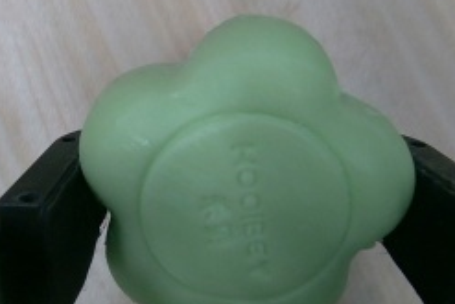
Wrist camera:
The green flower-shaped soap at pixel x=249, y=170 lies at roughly 6.8 cm from the camera.
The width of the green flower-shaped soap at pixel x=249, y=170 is 5.6 cm.
